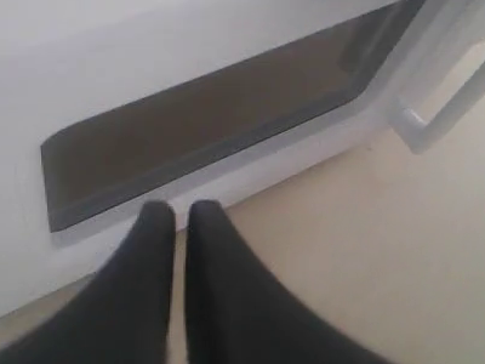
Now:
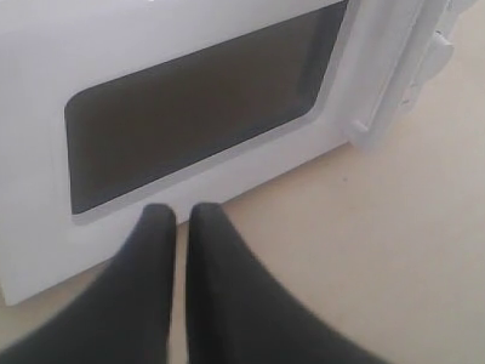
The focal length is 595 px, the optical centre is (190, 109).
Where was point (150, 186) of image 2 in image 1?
[149, 190]
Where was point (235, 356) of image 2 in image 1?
on the gripper
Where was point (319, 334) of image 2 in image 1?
on the gripper
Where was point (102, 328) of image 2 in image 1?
on the gripper
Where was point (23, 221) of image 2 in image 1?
out of view
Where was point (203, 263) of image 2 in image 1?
on the gripper
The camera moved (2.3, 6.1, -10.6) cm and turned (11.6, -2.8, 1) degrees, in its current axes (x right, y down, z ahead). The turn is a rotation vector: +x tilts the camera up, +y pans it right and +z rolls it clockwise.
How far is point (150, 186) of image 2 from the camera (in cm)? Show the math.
Match in image 1: (149, 190)
Lens distortion: small
Without the rotation = (149, 190) rotated by (-11.6, 2.8, -1) degrees = (179, 318)
Shift in y = 318 − 186 = 132 px
Pixels from centre = 318 − 109 = 209 px
Depth = (focal length × move down − pixels from centre × move ahead) / shift = (595 × 6.1 − 209 × (-10.6)) / 132 = (3629.5 − (-2215.4)) / 132 = 5844.9 / 132 = 44.3 cm
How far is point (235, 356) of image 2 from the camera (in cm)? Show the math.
Match in image 1: it moves with the camera, so can't triangulate
Estimated depth ≈ 6.5 cm
